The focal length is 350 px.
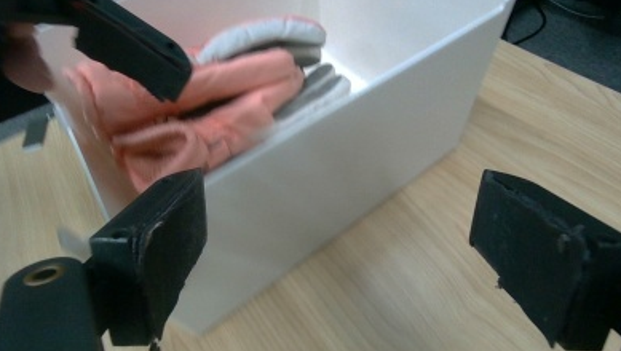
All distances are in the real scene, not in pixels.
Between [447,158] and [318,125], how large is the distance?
0.656 feet

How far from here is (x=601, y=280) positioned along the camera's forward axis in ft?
0.20

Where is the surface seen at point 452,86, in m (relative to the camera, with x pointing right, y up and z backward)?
(0.098, 0.061, -0.240)

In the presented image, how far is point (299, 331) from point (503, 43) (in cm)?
40.9

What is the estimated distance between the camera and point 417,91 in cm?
21.4

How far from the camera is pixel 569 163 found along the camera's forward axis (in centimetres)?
31.7

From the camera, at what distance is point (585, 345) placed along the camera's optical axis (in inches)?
2.67

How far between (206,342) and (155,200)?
0.21 m

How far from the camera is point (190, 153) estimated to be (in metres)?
0.19

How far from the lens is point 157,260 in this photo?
0.222 feet

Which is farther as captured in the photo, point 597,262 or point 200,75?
point 200,75

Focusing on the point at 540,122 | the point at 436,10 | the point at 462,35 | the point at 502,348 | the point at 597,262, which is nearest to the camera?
the point at 597,262

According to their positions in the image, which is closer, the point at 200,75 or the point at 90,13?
the point at 90,13

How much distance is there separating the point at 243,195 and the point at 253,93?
0.08 meters

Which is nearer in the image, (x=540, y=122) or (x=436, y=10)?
(x=436, y=10)

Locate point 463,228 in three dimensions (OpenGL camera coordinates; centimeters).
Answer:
(12.5, -4.4, -28.5)

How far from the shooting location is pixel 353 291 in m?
0.26

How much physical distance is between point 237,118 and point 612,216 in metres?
0.30

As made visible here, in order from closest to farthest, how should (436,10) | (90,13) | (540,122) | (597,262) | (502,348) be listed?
(597,262) → (90,13) → (502,348) → (436,10) → (540,122)

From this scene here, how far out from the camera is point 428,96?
22.7 centimetres

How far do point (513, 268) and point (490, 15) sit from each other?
19.0 cm

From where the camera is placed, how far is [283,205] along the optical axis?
7.98 inches

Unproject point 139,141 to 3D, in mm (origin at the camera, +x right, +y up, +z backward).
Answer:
(-96, 19, -193)
